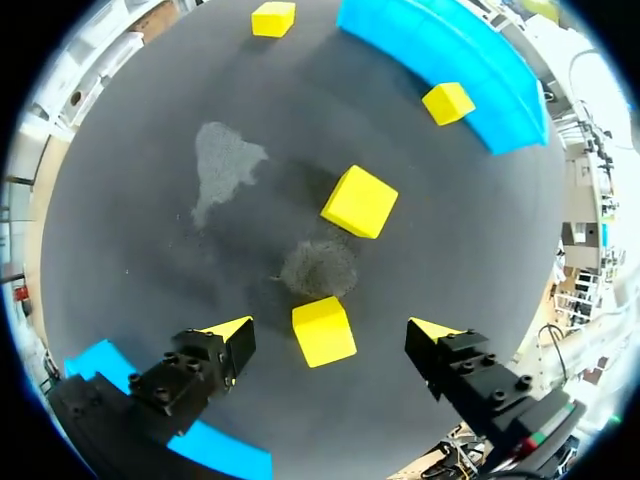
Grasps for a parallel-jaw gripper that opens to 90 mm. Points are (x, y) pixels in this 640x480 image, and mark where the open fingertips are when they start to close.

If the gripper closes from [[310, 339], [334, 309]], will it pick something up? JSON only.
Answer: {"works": false, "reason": "too_narrow"}

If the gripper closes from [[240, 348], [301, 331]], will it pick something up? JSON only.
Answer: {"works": false, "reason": "finger_hits_object"}

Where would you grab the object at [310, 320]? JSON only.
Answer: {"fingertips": [[283, 335], [358, 312]]}

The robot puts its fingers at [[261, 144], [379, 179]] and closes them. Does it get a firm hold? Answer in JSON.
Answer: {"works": false, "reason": "slips"}

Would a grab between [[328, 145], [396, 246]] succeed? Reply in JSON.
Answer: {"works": true}

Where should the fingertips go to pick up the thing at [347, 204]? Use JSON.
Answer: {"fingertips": [[315, 184], [386, 227]]}

